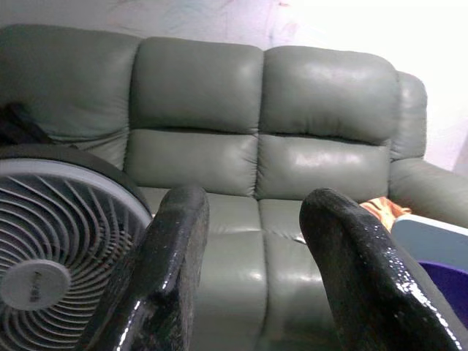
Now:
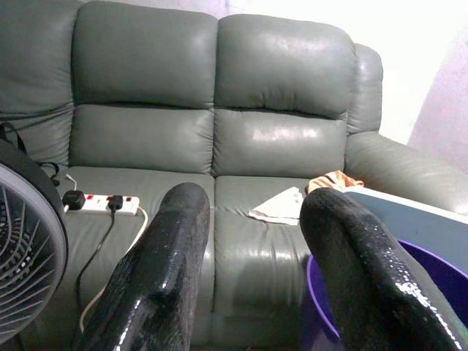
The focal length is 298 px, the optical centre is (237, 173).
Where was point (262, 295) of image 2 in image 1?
[313, 321]
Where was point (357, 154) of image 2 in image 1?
[402, 181]
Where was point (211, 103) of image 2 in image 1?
[256, 129]
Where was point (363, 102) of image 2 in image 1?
[407, 128]
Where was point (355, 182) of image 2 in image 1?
[401, 209]
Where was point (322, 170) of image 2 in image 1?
[366, 196]
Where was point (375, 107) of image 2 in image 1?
[419, 134]
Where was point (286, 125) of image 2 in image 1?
[329, 151]
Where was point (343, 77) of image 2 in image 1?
[386, 104]
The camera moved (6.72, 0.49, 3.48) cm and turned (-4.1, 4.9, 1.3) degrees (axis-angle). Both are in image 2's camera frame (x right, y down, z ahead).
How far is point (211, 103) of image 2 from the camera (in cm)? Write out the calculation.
In image 1: (256, 129)
Lens distortion: small
With the camera's turn undone = (256, 129) rotated by (4.1, -4.9, -1.3) degrees = (229, 107)
Parallax in x = 229 - 211 = 18 px
Pixels from centre = 229 - 237 = -8 px
Depth = (focal length × move right - pixels from centre × move ahead) / parallax = (298 × 6.72 - (-8) × 3.48) / 18 = (2002.56 - (-27.84)) / 18 = 2030.4 / 18 = 112.8 cm
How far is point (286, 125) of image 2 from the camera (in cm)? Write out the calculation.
In image 1: (329, 151)
Lens distortion: small
With the camera's turn undone = (329, 151) rotated by (4.1, -4.9, -1.3) degrees = (302, 128)
Parallax in x = 302 - 286 = 16 px
Pixels from centre = 302 - 237 = 65 px
Depth = (focal length × move right - pixels from centre × move ahead) / parallax = (298 × 6.72 - 65 × 3.48) / 16 = (2002.56 - 226.2) / 16 = 1776.36 / 16 = 111.0 cm
